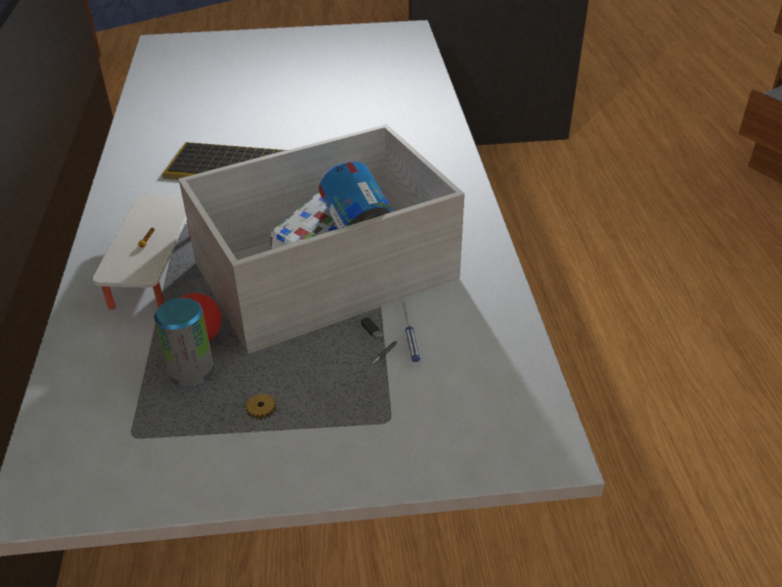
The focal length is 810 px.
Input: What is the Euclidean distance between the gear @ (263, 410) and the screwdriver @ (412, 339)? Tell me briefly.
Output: roughly 0.25 m
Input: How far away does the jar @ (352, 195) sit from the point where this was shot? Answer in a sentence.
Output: I'd estimate 1.23 m.
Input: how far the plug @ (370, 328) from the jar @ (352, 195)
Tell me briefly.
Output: 0.21 m
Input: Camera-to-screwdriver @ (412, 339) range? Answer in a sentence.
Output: It's about 1.24 m away.
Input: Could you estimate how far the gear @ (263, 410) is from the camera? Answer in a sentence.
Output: The camera is 1.14 m from the gear @ (263, 410).
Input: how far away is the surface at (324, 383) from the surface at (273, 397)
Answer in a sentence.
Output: It comes to 0.08 m.
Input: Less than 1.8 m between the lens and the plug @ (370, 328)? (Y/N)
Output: Y
